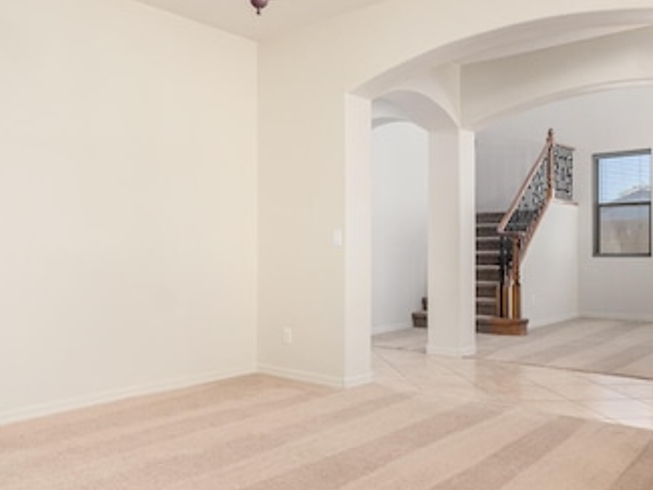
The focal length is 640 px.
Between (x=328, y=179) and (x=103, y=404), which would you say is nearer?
(x=103, y=404)

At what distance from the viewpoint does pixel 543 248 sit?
31.2ft

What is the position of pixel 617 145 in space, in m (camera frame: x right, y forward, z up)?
(4.56, 10.72, 1.57)

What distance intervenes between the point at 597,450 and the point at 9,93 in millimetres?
4046

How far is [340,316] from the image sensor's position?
5.19m

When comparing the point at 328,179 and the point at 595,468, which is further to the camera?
the point at 328,179

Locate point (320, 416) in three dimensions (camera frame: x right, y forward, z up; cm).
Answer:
(-5, 423, -113)

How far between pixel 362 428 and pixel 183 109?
2.83m

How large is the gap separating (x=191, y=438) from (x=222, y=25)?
133 inches

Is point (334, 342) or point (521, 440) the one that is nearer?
point (521, 440)

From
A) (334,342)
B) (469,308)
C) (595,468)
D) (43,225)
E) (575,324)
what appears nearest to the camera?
(595,468)

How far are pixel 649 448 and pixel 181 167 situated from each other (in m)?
3.66

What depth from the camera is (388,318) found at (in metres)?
8.75

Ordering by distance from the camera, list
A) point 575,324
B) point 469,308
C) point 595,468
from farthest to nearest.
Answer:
point 575,324 → point 469,308 → point 595,468

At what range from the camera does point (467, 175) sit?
279 inches

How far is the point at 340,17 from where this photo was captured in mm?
5186

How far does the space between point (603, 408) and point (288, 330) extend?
2433 mm

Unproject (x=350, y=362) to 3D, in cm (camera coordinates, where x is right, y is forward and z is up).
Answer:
(18, 520, -95)

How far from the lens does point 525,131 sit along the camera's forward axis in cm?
1147

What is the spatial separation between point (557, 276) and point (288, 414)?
6.97m

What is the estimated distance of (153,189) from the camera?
15.8 ft

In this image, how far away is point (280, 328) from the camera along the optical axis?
558 cm

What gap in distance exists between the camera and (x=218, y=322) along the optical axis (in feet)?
17.6
